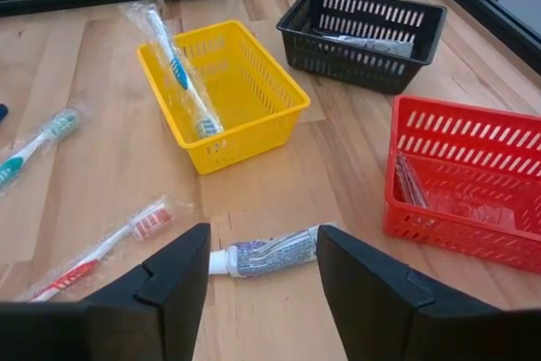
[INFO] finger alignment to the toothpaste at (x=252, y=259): left: 0.1 cm and down: 8.1 cm
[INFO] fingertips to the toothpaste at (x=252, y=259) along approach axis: 10.8 cm
